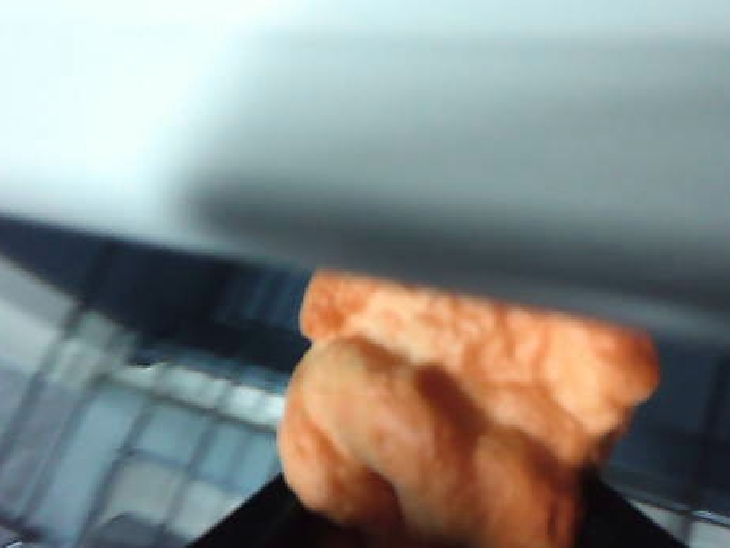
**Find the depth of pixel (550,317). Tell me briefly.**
Maybe 99 mm.

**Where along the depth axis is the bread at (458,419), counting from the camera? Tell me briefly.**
The camera is 97 mm from the bread at (458,419).

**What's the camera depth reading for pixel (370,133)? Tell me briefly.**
Roughly 84 mm from the viewpoint.

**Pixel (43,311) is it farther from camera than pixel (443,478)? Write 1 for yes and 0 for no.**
1

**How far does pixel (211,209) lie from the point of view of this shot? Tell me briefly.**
Its depth is about 100 mm.

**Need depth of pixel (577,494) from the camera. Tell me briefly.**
Roughly 96 mm from the viewpoint.

